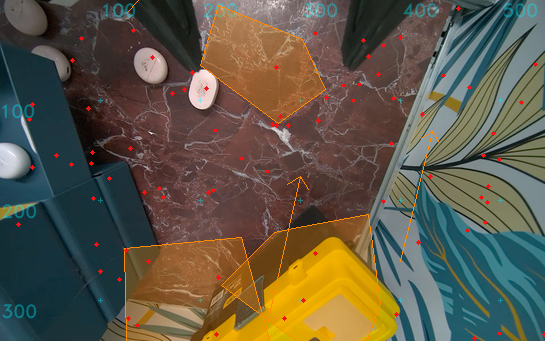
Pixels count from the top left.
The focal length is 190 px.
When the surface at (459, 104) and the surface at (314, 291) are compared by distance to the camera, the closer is the surface at (314, 291).
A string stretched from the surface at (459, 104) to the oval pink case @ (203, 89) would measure 44 centimetres.
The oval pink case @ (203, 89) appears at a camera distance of 31 centimetres.
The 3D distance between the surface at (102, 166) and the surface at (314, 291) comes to 40 centimetres.
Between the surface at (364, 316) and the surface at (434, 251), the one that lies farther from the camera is the surface at (434, 251).
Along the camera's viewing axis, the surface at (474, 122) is 30 centimetres out.
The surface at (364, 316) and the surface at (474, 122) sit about 33 centimetres from each other.
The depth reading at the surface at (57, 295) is 23 centimetres.
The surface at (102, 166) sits 34 centimetres from the camera.
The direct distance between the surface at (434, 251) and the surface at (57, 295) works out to 55 centimetres.
